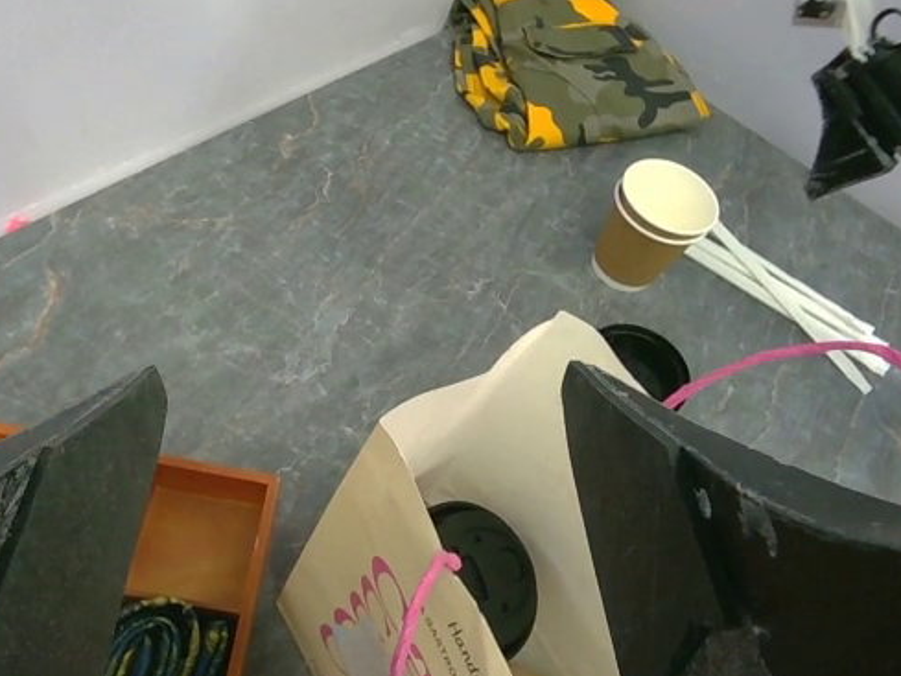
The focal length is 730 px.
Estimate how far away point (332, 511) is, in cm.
33.8
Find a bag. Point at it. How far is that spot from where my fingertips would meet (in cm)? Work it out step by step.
Where the fingertips would meet: at (362, 384), depth ≈ 14.9 cm
Bag: at (557, 70), depth ≈ 83.4 cm
Ahead = object depth - fingertip depth = 83.4 - 14.9 = 68.5 cm
Right of the fingertips ≈ 21.8 cm
Down from the fingertips ≈ -27.7 cm
Total distance = √(ahead² + right² + down²) = √(68.5² + 21.8² + (-27.7)²) = 77.0 cm
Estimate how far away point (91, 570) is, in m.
0.110
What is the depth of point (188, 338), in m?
0.598
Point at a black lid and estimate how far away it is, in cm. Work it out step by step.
Position in the image: (496, 571)
Opposite edges: (457, 502), (532, 631)
Size in the image = √((532 - 457)² + (631 - 502)²) = 149 px
Actual size ≈ 7.8 cm
Depth = focal length · actual size / size in the image = 730 · 7.8 / 149 = 38.2 cm
